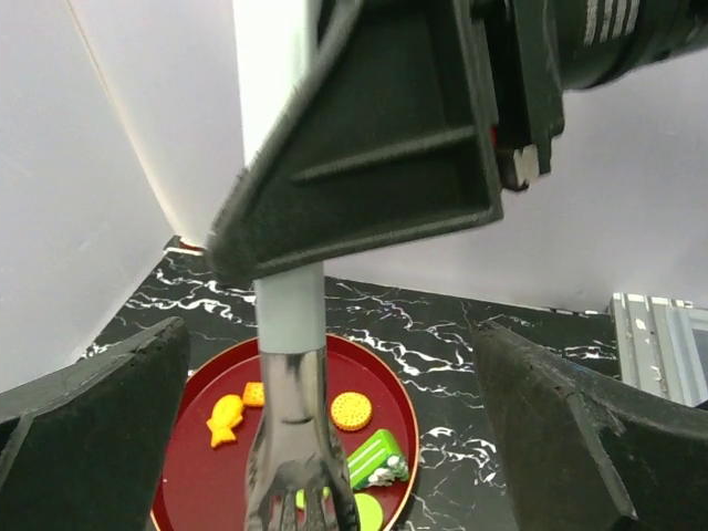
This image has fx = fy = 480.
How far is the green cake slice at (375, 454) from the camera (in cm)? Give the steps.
Physical size ≈ 4.9 cm
Edge pixels: (372, 435), (381, 484)
Apparent size = √((381 - 372)² + (484 - 435)²) = 50 px
Distance = focal length × physical size / apparent size = 480 × 4.9 / 50 = 47.0 cm
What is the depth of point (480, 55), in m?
0.115
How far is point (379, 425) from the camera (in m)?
0.556
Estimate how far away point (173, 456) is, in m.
0.552
